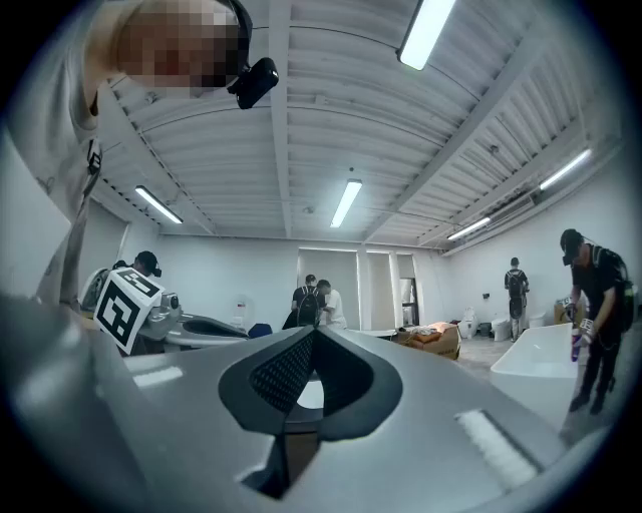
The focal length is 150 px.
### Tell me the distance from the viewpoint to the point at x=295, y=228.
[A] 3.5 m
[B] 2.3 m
A

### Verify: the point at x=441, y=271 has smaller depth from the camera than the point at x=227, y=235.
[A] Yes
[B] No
B

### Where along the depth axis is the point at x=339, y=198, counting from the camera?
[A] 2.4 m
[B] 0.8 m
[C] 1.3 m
A

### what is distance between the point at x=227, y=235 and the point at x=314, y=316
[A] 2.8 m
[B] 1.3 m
A

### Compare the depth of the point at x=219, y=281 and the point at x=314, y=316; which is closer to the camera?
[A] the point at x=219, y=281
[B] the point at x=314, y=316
B

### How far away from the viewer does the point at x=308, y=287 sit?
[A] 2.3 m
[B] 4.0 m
A

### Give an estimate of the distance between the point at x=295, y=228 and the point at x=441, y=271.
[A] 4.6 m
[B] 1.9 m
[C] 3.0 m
A

